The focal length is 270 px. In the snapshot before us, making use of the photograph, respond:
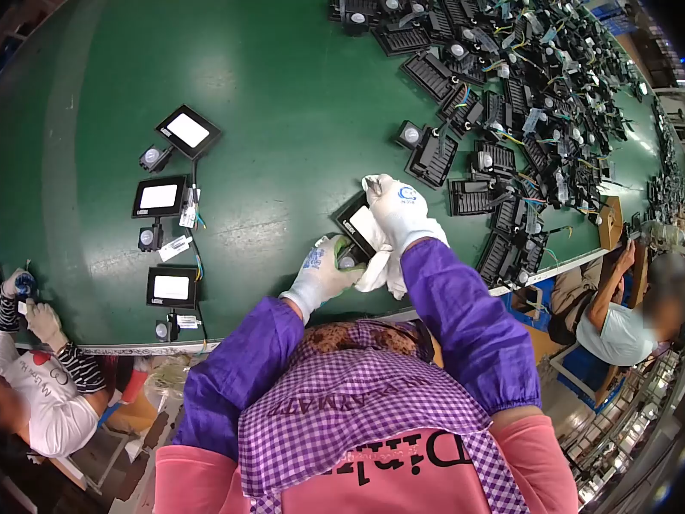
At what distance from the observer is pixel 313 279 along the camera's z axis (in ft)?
1.202

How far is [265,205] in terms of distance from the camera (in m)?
0.428

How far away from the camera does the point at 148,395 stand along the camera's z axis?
1.093 ft

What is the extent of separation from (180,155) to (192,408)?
382 millimetres

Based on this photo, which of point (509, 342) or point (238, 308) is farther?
point (238, 308)

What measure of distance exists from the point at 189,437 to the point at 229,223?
0.339 metres

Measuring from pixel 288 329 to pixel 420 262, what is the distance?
195mm

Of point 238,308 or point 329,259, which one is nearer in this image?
point 329,259

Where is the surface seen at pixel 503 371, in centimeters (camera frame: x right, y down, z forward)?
(17.4, 12.0, 22.4)

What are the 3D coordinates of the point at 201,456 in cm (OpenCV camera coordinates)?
(-12.7, 18.4, 16.5)

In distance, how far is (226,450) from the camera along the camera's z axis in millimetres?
200

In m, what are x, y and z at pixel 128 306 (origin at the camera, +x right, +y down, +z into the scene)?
(-0.449, 0.103, 0.413)

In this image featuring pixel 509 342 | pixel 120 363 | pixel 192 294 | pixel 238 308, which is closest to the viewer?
pixel 509 342

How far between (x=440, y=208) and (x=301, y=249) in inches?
11.00

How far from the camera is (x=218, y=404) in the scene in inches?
9.73

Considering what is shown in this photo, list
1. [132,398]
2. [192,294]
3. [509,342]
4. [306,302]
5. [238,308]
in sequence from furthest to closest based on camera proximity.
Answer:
[132,398]
[238,308]
[192,294]
[306,302]
[509,342]

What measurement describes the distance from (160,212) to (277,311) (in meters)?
0.266

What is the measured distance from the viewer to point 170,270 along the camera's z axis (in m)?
0.400

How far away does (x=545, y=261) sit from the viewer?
0.556 meters

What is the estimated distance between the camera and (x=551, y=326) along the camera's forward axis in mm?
963

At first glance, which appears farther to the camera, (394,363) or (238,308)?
(238,308)

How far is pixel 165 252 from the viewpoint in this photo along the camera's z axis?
40.7cm

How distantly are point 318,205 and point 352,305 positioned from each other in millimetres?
203
